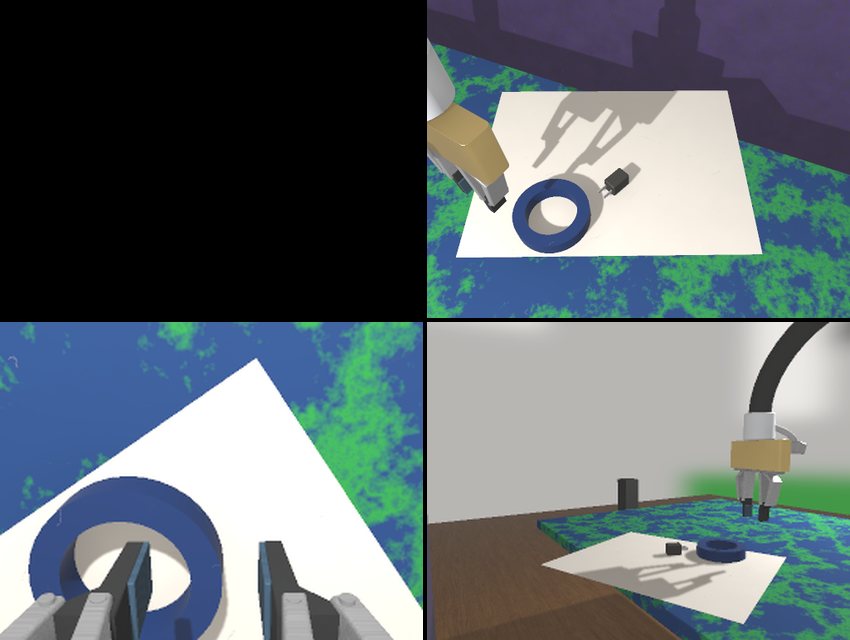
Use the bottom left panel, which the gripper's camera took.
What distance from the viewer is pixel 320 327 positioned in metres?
0.216

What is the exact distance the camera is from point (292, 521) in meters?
0.257

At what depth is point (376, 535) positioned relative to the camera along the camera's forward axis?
0.844ft

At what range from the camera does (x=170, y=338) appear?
0.731 feet

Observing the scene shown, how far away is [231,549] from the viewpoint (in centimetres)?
26.6

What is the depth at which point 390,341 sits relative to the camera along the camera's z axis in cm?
21.7

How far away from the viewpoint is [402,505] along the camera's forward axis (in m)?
0.249

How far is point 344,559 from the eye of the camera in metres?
0.264

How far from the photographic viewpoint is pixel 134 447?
246 millimetres
